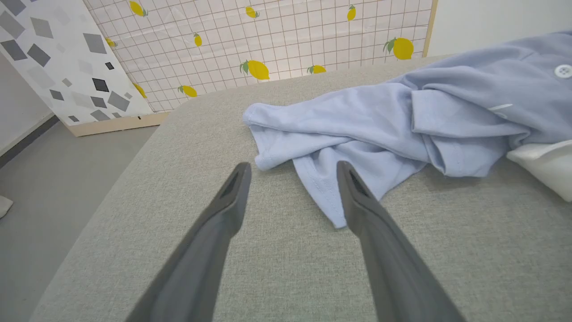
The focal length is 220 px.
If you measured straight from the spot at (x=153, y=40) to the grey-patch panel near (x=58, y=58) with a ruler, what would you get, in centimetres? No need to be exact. About 47 centimetres apart.
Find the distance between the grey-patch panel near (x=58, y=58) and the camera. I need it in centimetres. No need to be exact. I'd estimate 89 centimetres.
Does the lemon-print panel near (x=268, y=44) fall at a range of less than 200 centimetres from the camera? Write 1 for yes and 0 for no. 1
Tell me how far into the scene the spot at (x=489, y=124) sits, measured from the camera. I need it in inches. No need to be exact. 7 inches or so.
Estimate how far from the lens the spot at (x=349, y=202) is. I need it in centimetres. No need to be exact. Its depth is about 9 centimetres.
